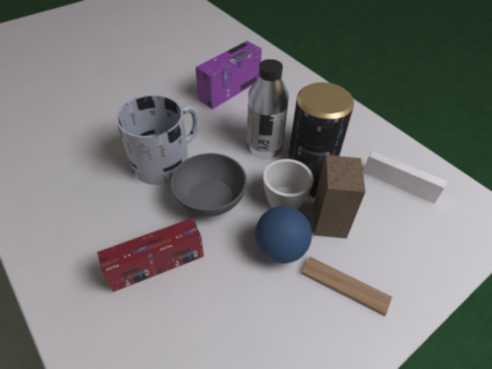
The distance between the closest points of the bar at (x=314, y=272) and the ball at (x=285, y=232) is 1.2 cm.
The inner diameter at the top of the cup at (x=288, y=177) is 5.5 cm.
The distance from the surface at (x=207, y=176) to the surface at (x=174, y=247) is 14.1 cm.
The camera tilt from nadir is 40°.
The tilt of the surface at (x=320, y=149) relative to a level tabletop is 90°.
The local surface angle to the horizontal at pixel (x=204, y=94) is 90°.
